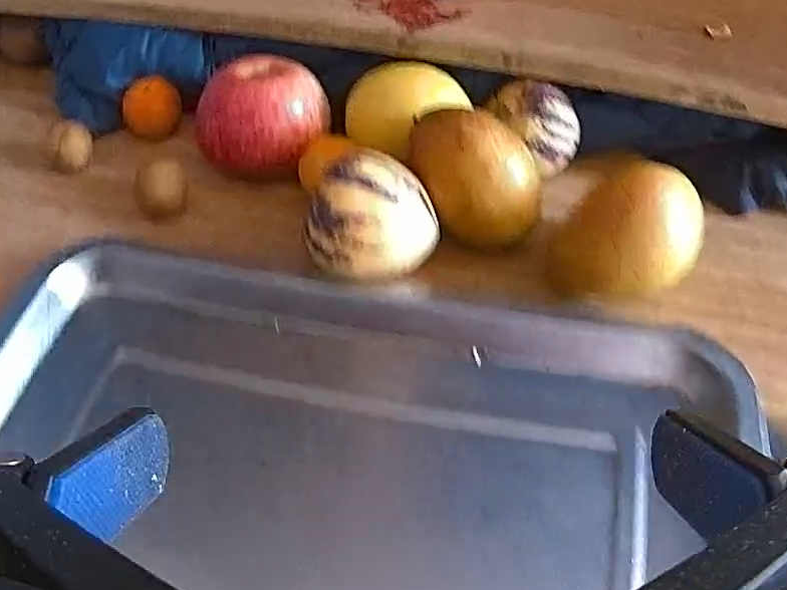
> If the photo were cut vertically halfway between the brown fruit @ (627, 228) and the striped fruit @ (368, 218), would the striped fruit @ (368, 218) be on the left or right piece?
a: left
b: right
a
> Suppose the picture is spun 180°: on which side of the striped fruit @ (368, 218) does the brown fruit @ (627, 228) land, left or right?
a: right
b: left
b
